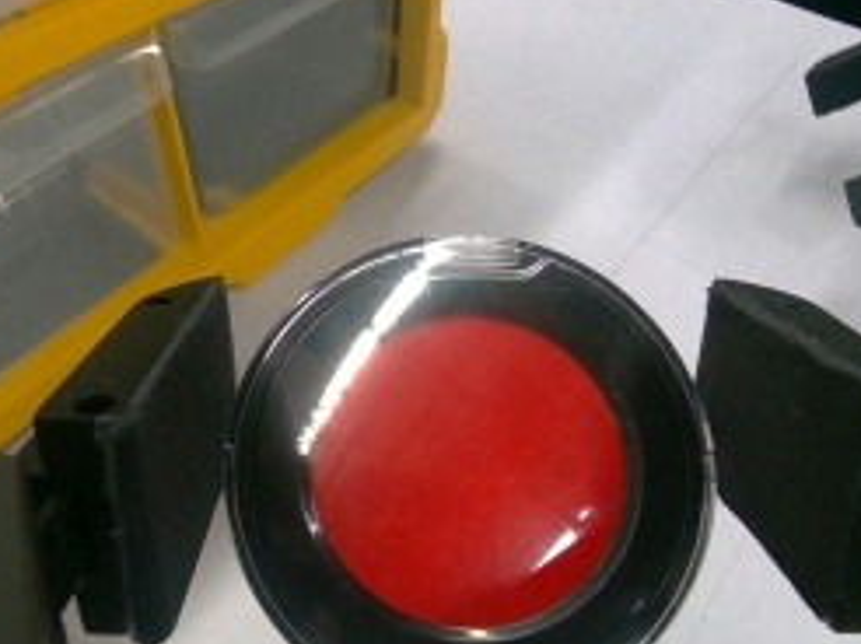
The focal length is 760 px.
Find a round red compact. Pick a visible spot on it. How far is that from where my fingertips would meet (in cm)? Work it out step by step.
Where the fingertips would meet: at (450, 366), depth: about 10.8 cm
Round red compact: at (470, 488), depth: about 8.9 cm
Forward = object depth - fingertip depth = 8.9 - 10.8 = -1.9 cm
Right of the fingertips: about 0.2 cm
Down from the fingertips: about 1.5 cm
Straight-line distance = sqrt(forward^2 + right^2 + down^2) = sqrt((-1.9)^2 + 0.2^2 + 1.5^2) = 2.4 cm
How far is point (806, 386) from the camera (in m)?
0.09
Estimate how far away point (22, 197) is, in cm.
20.8
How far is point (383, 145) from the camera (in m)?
0.32
